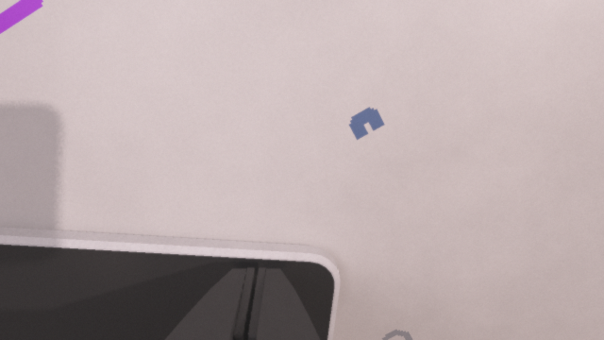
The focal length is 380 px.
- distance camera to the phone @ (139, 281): 0.114 m.
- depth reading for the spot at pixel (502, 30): 0.107 m.
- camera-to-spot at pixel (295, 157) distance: 0.114 m.
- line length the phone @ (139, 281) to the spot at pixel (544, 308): 0.136 m.
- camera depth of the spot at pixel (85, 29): 0.101 m.
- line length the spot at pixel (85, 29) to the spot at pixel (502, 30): 0.113 m.
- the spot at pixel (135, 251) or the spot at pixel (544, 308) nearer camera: The spot at pixel (135, 251).
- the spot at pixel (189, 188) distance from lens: 0.115 m.
